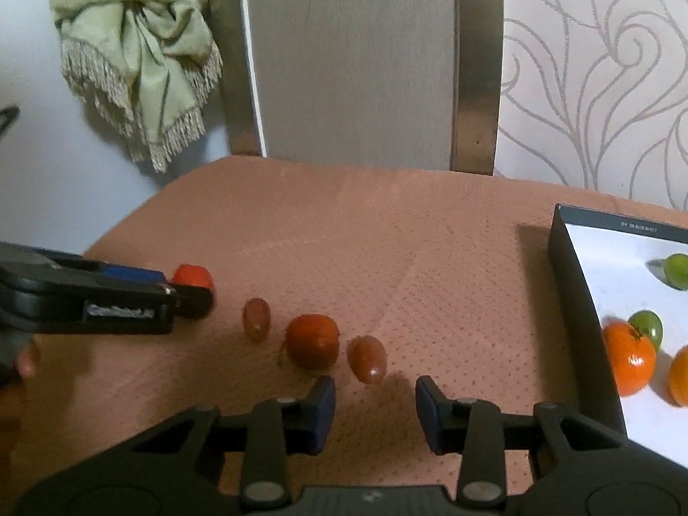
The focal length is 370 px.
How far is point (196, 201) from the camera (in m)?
0.387
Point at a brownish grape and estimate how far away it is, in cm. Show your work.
Location: (367, 358)
Endpoints: (364, 335), (369, 384)
Size in pixels = sqrt((369 - 364)**2 + (384 - 335)**2) = 49 px
Actual size ~ 2.6 cm
Distance = focal length * actual size / size in pixels = 370 * 2.6 / 49 = 19.6 cm
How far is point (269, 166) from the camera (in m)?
0.454
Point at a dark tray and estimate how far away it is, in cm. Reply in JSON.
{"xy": [575, 307], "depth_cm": 20.0}
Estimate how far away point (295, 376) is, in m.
0.197
